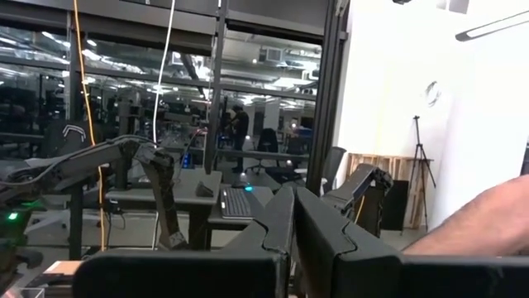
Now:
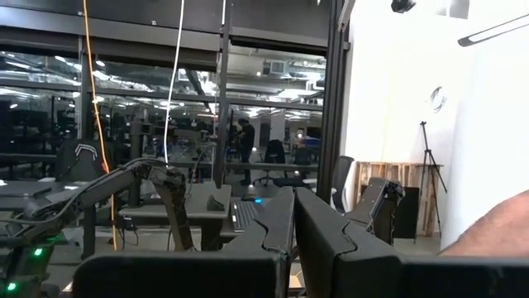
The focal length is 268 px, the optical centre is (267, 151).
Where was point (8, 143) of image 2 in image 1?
out of view
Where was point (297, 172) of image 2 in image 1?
[289, 162]
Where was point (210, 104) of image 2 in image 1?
[204, 90]
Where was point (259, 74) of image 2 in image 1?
[254, 61]
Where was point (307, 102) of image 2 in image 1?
[303, 91]
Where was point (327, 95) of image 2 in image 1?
[321, 85]
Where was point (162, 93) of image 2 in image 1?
[154, 75]
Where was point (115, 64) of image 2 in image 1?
[106, 43]
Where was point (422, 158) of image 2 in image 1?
[414, 152]
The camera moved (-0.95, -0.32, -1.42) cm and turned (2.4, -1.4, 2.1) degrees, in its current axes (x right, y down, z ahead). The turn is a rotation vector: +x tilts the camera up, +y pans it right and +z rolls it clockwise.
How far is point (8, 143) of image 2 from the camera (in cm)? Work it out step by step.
In image 1: out of view, so can't triangulate
Depth ≈ 316.9 cm
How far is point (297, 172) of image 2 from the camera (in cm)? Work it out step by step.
In image 1: (289, 162)
Lens distortion: small
Corrected for the turn = (289, 162) rotated by (-2.4, 1.4, -2.1) degrees = (296, 172)
Parallax in x = 296 - 297 = -1 px, too small to triangulate
Depth ≈ 386.3 cm
